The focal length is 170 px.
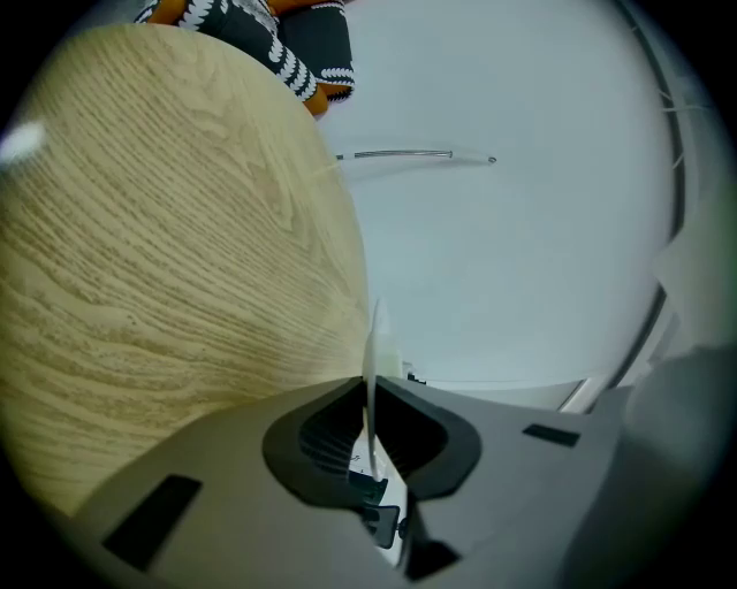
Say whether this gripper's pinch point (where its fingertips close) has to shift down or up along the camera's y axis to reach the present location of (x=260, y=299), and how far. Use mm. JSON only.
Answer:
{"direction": "up", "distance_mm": 49}

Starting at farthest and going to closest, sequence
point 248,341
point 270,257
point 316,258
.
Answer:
point 316,258 → point 270,257 → point 248,341

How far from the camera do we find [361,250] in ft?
1.262

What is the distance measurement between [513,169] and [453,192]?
24.9cm

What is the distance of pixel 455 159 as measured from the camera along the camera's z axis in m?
0.479

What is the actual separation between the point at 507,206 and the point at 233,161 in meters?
0.764

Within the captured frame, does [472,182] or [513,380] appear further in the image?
[513,380]

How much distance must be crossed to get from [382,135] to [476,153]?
0.338m

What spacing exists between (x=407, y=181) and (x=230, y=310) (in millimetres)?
665

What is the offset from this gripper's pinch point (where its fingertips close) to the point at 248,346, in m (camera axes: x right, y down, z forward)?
(-0.095, -0.015, -0.003)

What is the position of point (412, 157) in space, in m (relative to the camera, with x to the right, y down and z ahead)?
(0.156, -0.487, 0.512)

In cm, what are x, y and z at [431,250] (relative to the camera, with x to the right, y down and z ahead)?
(24.5, -17.2, 64.9)

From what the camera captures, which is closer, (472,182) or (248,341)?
(248,341)

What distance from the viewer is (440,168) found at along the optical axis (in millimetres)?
508

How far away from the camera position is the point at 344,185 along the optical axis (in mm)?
286

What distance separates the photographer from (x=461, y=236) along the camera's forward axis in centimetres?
59.5

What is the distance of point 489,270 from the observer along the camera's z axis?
0.618 metres

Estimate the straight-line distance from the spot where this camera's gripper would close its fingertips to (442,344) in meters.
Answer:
0.837

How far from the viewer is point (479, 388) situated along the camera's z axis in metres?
0.898

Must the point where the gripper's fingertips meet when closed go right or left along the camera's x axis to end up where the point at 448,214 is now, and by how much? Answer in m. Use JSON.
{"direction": "right", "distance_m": 0.285}

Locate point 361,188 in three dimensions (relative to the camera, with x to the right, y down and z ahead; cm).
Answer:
(-3.0, -40.8, 60.7)

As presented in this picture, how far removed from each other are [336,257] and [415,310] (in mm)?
601

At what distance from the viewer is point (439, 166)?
19.90 inches

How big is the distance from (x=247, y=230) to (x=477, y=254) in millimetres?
723

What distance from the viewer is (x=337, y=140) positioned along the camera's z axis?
54.0cm

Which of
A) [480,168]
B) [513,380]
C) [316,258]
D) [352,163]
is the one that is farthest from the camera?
[513,380]

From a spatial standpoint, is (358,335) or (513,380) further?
(513,380)
